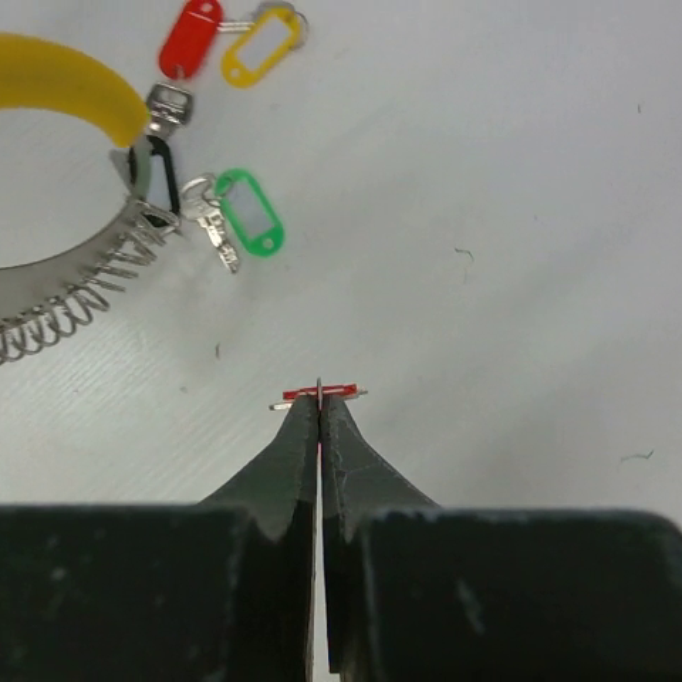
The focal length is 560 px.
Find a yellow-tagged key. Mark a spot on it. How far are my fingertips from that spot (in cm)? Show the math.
Where the fingertips would meet: pixel (321, 405), depth ~ 14.9 cm
Yellow-tagged key: pixel (273, 36), depth ~ 28.7 cm
Forward = object depth - fingertip depth = 28.7 - 14.9 = 13.8 cm
Right of the fingertips ~ -2.6 cm
Down from the fingertips ~ -17.6 cm
Straight-line distance = sqrt(forward**2 + right**2 + down**2) = sqrt(13.8**2 + (-2.6)**2 + (-17.6)**2) = 22.5 cm
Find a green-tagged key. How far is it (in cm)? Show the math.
Location: (247, 209)
Edges: (225, 172), (274, 253)
Apparent size = sqrt((274 - 225)**2 + (253 - 172)**2) = 95 px
Physical size ~ 4.9 cm
Depth = focal length * physical size / apparent size = 560 * 4.9 / 95 = 28.9 cm
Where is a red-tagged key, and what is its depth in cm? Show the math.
Location: (183, 50)
Edges: (172, 29), (209, 47)
Apparent size = sqrt((209 - 172)**2 + (47 - 29)**2) = 41 px
Physical size ~ 2.1 cm
Depth = focal length * physical size / apparent size = 560 * 2.1 / 41 = 28.7 cm
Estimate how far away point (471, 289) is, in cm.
28.3
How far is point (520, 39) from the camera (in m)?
0.287
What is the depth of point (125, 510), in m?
0.035
